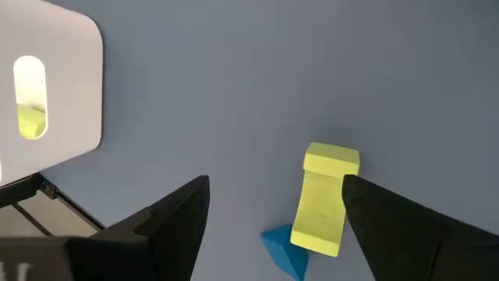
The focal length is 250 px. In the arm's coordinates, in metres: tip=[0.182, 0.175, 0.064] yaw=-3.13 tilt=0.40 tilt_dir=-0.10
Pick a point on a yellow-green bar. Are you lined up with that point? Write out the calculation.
Yellow-green bar: pixel (325, 198)
Where the gripper would land: (307, 137)
Offset right in the image ~ 0.018 m
Offset up in the image ~ -0.033 m
Image right, in the arm's axes = (cos(yaw), sin(yaw)) = (cos(-3.13), sin(-3.13)) = (-1.000, -0.012)
Image up, in the arm's axes = (-sin(yaw), cos(yaw)) = (0.012, -1.000)
Move = offset right * image right + offset up * image up = 0.018 * (-1.000, -0.012) + (-0.033) * (0.012, -1.000) = (-0.018, 0.033) m
Target = tip + move = (0.182, 0.175) + (-0.018, 0.033) = (0.164, 0.208) m
Length of the move = sqrt((-0.018)**2 + 0.033**2) = 0.038 m
Lined up (within 0.02 m)? 0.038 >= 0.02, so no
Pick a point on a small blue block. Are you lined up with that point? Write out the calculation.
Small blue block: pixel (282, 246)
Where the gripper would land: (307, 137)
Offset right in the image ~ -0.007 m
Offset up in the image ~ -0.072 m
Image right, in the arm's axes = (cos(yaw), sin(yaw)) = (cos(-3.13), sin(-3.13)) = (-1.000, -0.012)
Image up, in the arm's axes = (-sin(yaw), cos(yaw)) = (0.012, -1.000)
Move = offset right * image right + offset up * image up = -0.007 * (-1.000, -0.012) + (-0.072) * (0.012, -1.000) = (0.006, 0.072) m
Target = tip + move = (0.182, 0.175) + (0.006, 0.072) = (0.188, 0.247) m
Length of the move = sqrt(0.006**2 + 0.072**2) = 0.072 m
Lined up (within 0.02 m)? 0.072 >= 0.02, so no
